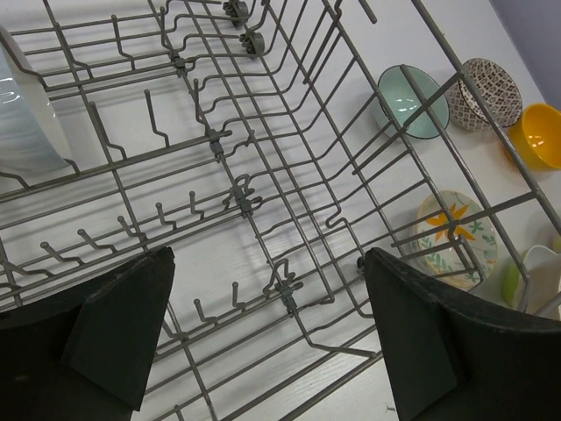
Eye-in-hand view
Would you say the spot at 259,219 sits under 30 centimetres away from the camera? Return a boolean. false
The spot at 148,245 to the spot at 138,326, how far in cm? about 25.5 centimetres
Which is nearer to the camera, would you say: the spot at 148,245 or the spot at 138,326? the spot at 138,326
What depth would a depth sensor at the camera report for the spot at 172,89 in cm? about 40.7 centimetres
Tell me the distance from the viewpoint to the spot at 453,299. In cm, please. about 8.6 centimetres
